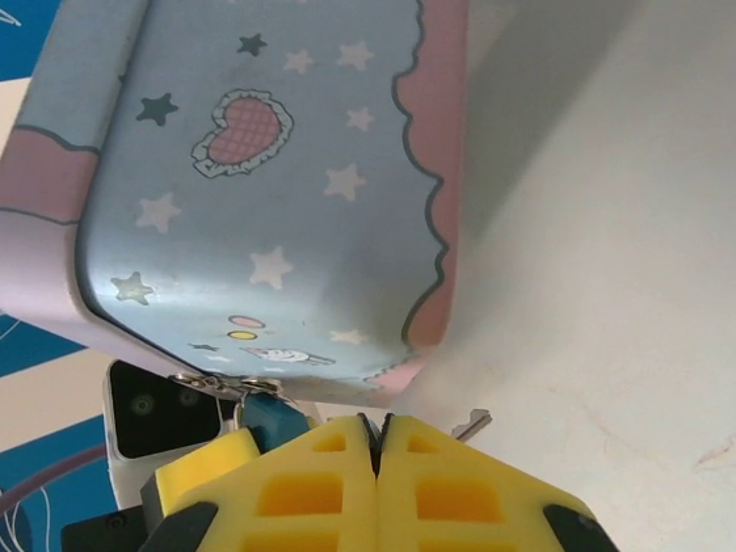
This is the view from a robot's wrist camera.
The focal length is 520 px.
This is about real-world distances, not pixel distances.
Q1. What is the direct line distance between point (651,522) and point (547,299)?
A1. About 86mm

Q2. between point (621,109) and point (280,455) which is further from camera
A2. Point (621,109)

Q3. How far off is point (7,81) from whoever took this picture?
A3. About 508mm

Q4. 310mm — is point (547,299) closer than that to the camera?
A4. Yep

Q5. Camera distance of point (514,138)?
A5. About 184mm

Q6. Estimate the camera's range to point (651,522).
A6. About 184mm

